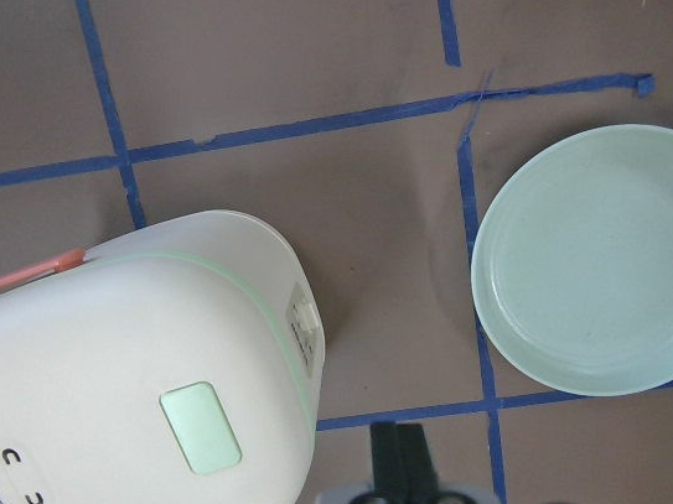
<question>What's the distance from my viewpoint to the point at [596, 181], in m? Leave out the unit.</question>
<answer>0.391</answer>
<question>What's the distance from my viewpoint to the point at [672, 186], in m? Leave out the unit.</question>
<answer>0.387</answer>
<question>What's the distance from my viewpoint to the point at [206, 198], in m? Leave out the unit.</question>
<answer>0.426</answer>
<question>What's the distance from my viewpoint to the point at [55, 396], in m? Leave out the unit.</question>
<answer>0.264</answer>
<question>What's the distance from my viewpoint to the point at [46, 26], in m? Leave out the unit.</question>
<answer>0.399</answer>
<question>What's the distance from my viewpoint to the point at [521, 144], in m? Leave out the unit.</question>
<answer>0.398</answer>
